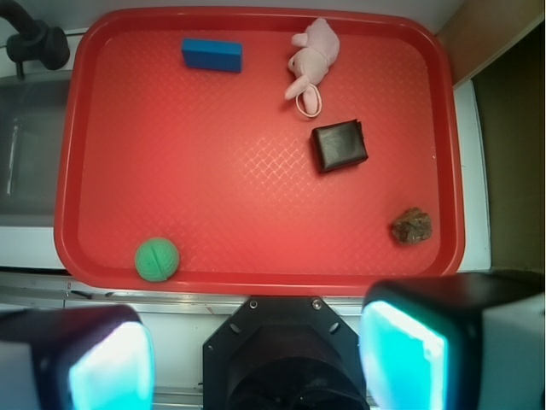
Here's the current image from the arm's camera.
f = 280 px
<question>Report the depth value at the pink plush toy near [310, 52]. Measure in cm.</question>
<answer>27.9 centimetres.</answer>
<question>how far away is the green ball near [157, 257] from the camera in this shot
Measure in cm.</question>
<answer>24.9 centimetres.</answer>
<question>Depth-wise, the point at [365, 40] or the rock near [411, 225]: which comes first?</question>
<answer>The rock near [411, 225].</answer>
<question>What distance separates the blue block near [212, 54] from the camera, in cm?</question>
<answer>27.8 centimetres.</answer>
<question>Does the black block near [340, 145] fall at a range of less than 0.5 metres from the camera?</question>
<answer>Yes.</answer>
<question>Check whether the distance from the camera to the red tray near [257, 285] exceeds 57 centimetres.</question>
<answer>No.</answer>
